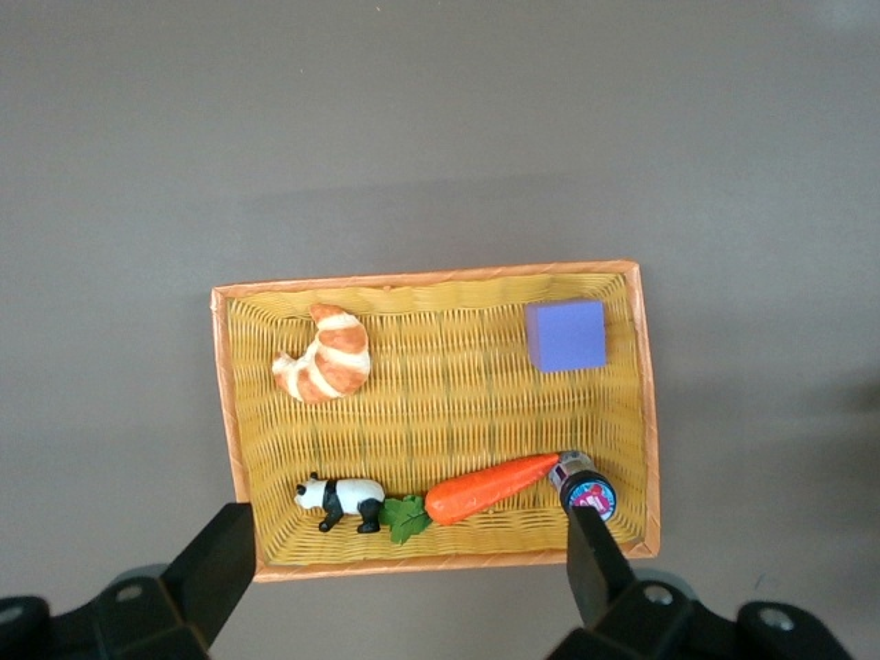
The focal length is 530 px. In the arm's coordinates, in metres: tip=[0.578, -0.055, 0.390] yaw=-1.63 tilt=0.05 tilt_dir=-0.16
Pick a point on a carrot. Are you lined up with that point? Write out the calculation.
Carrot: at (488, 486)
Spot straight below the gripper: (433, 380)
Gap right in the image ≈ 0.053 m
Gap up in the image ≈ -0.104 m
Image right, in the arm's axes = (cos(yaw), sin(yaw)) = (cos(-1.63), sin(-1.63)) = (-0.059, -0.998)
Image up, in the arm's axes = (-sin(yaw), cos(yaw)) = (0.998, -0.059)
Move = gap right * image right + gap up * image up = 0.053 * (-0.059, -0.998) + (-0.104) * (0.998, -0.059) = (-0.107, -0.047) m
Goal = tip + move = (0.578, -0.055) + (-0.107, -0.047) = (0.471, -0.102) m
Distance to move = sqrt((-0.107)^2 + (-0.047)^2) = 0.117 m
Lined up (within 0.02 m)? 0.117 >= 0.02, so no
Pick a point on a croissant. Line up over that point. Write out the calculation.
Croissant: at (327, 356)
Spot straight below the gripper: (433, 380)
Gap right in the image ≈ -0.099 m
Gap up in the image ≈ 0.030 m
Image right, in the arm's axes = (cos(yaw), sin(yaw)) = (cos(-1.63), sin(-1.63)) = (-0.059, -0.998)
Image up, in the arm's axes = (-sin(yaw), cos(yaw)) = (0.998, -0.059)
Move = gap right * image right + gap up * image up = -0.099 * (-0.059, -0.998) + 0.030 * (0.998, -0.059) = (0.036, 0.097) m
Goal = tip + move = (0.578, -0.055) + (0.036, 0.097) = (0.614, 0.042) m
Distance to move = sqrt(0.036^2 + 0.097^2) = 0.103 m
Lined up before moving (within 0.02 m)? 0.103 >= 0.02, so no
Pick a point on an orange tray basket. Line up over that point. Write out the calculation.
Orange tray basket: at (428, 279)
Spot straight below the gripper: (433, 380)
Gap right in the image ≈ -0.003 m
Gap up in the image ≈ 0.100 m
Image right, in the arm's axes = (cos(yaw), sin(yaw)) = (cos(-1.63), sin(-1.63)) = (-0.059, -0.998)
Image up, in the arm's axes = (-sin(yaw), cos(yaw)) = (0.998, -0.059)
Move = gap right * image right + gap up * image up = -0.003 * (-0.059, -0.998) + 0.100 * (0.998, -0.059) = (0.100, -0.003) m
Goal = tip + move = (0.578, -0.055) + (0.100, -0.003) = (0.678, -0.058) m
Distance to move = sqrt(0.100^2 + (-0.003)^2) = 0.100 m
Lined up before moving (within 0.02 m)? 0.100 >= 0.02, so no
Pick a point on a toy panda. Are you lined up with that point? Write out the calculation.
Toy panda: at (340, 499)
Spot straight below the gripper: (433, 380)
Gap right in the image ≈ -0.094 m
Gap up in the image ≈ -0.115 m
Image right, in the arm's axes = (cos(yaw), sin(yaw)) = (cos(-1.63), sin(-1.63)) = (-0.059, -0.998)
Image up, in the arm's axes = (-sin(yaw), cos(yaw)) = (0.998, -0.059)
Move = gap right * image right + gap up * image up = -0.094 * (-0.059, -0.998) + (-0.115) * (0.998, -0.059) = (-0.109, 0.101) m
Goal = tip + move = (0.578, -0.055) + (-0.109, 0.101) = (0.469, 0.046) m
Distance to move = sqrt((-0.109)^2 + 0.101^2) = 0.149 m
Lined up (within 0.02 m)? 0.149 >= 0.02, so no
